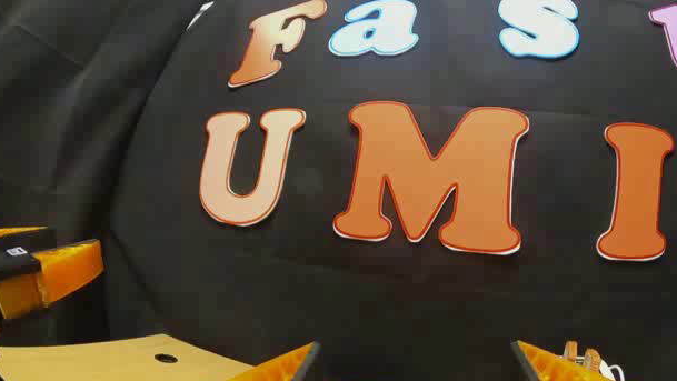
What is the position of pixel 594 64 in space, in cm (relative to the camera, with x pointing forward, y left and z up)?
(54.1, -49.9, 29.9)

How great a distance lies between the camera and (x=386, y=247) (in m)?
0.617

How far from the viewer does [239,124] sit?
2.753 ft

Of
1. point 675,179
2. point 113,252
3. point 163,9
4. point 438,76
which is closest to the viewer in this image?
point 675,179

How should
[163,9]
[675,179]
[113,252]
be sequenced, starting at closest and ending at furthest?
[675,179] → [113,252] → [163,9]

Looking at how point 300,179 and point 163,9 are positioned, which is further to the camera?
point 163,9

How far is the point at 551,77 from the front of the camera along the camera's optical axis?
1.871 feet

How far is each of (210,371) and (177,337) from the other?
198 mm

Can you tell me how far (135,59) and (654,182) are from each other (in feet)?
4.791

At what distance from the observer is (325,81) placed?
2.560 feet

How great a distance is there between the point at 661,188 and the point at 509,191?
11.50 inches

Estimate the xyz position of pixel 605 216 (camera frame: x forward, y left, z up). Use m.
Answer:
(0.469, -0.438, -0.049)

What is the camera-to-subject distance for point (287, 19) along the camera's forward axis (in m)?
0.953

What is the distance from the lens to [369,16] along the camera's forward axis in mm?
824

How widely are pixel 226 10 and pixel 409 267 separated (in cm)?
118.5

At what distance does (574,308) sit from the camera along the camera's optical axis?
1.528 ft

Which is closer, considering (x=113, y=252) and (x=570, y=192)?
(x=570, y=192)

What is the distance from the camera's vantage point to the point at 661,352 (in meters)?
0.366

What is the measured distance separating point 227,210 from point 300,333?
0.339 meters

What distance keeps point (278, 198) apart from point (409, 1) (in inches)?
25.25

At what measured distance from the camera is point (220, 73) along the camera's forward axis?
96.0cm

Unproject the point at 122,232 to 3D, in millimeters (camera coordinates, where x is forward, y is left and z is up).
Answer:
(912, 651, -134)

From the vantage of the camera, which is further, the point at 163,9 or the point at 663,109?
the point at 163,9
